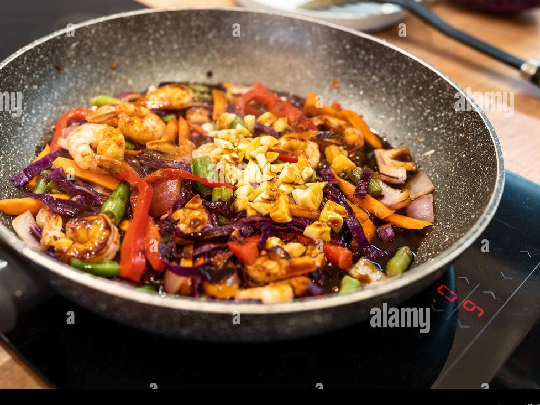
width across the carrot stick at <344, 117>: 0.3 inches.
the carrot stick at <344, 117> depth value: 17.2 inches.
the green bean at <97, 266> distance to camera: 12.8 inches.
